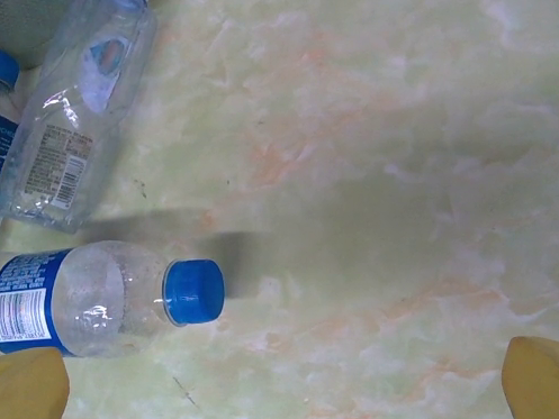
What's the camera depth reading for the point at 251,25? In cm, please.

28.1

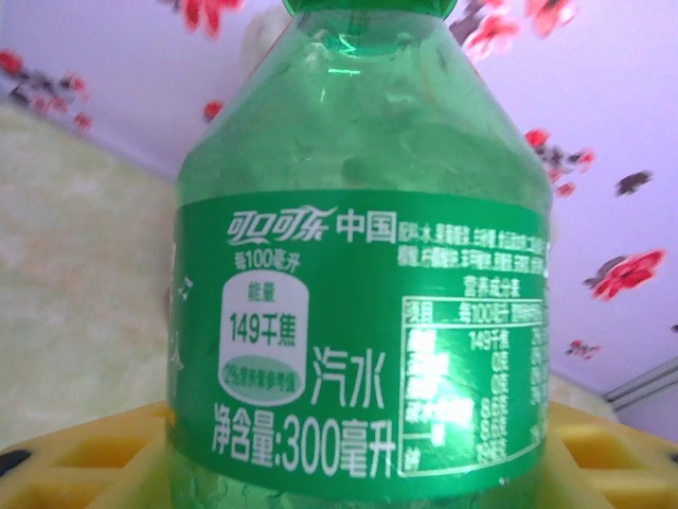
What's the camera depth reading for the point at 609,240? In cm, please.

62.9

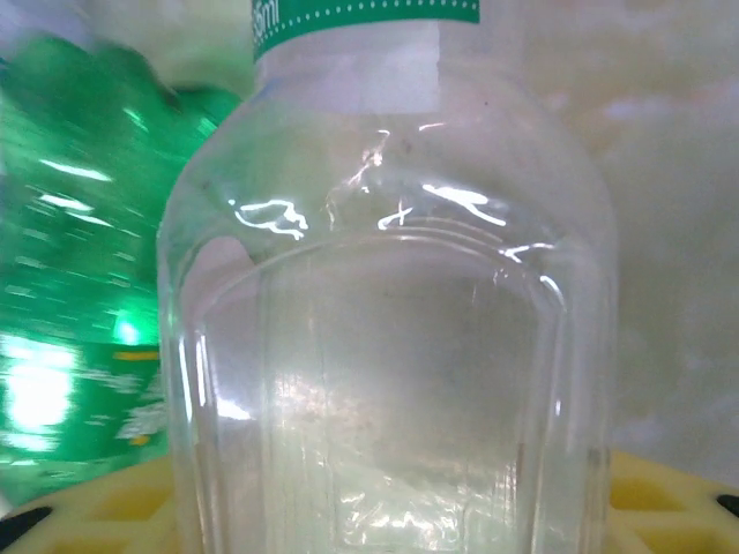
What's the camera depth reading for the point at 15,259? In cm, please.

10.2

